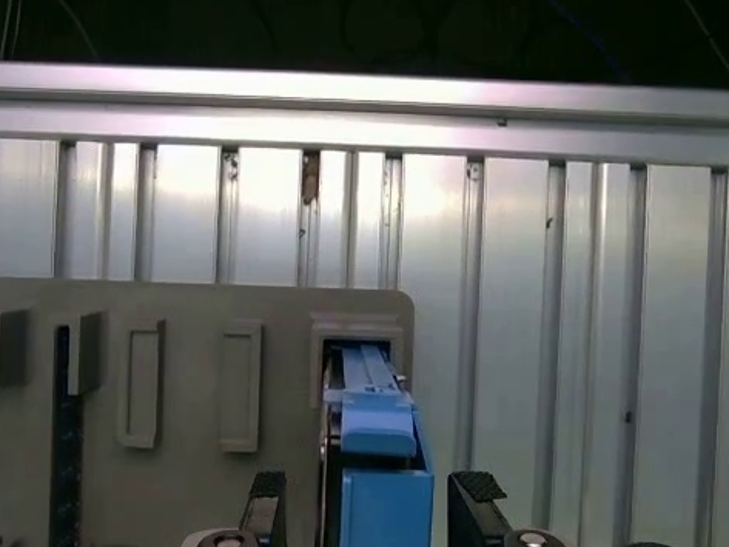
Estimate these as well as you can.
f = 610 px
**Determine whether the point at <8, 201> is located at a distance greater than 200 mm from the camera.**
yes

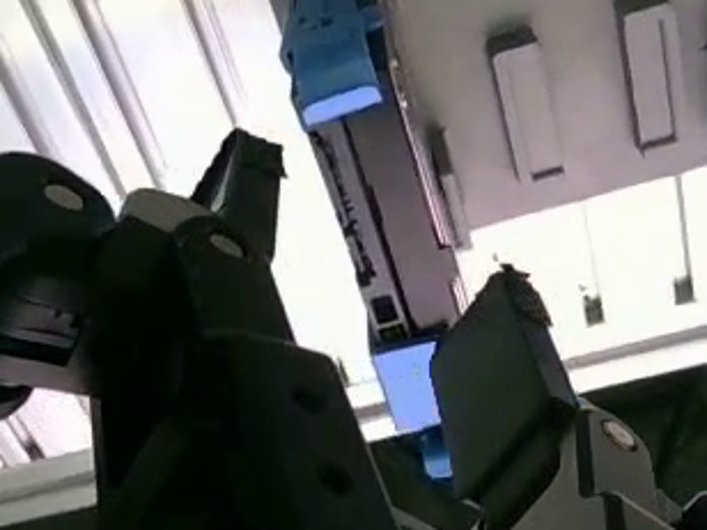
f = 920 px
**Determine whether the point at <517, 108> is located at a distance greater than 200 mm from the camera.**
yes

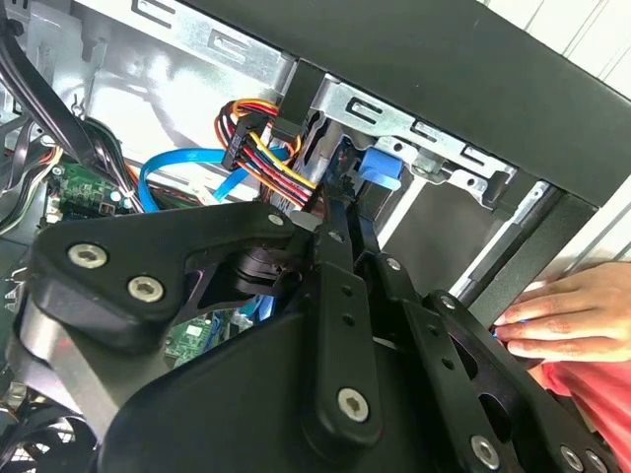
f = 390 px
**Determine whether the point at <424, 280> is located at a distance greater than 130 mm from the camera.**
yes

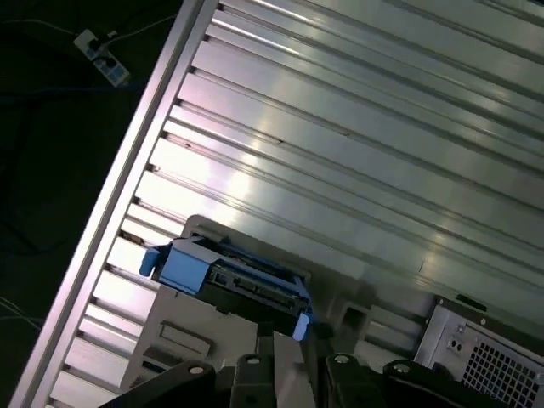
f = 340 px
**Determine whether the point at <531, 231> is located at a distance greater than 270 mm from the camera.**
yes

